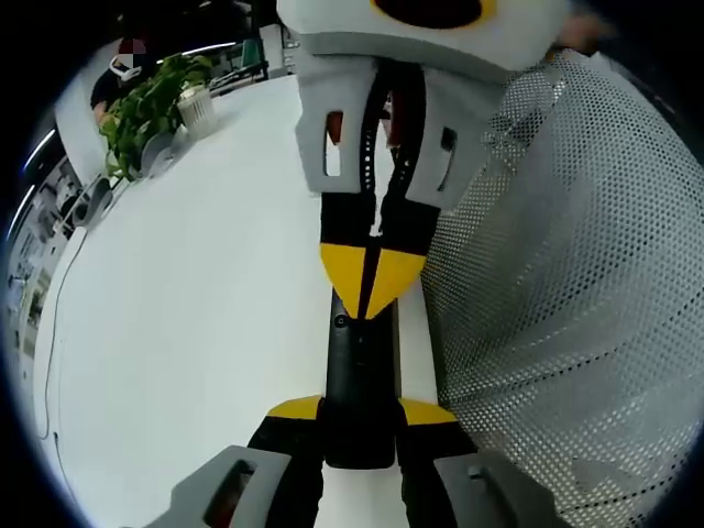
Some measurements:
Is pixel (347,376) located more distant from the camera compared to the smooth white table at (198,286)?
No
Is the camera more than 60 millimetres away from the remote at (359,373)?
Yes
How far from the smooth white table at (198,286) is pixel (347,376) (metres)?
0.151 metres
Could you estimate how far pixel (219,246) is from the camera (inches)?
7.5 inches
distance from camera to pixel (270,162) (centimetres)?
26.4 centimetres
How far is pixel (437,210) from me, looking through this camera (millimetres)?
93 millimetres
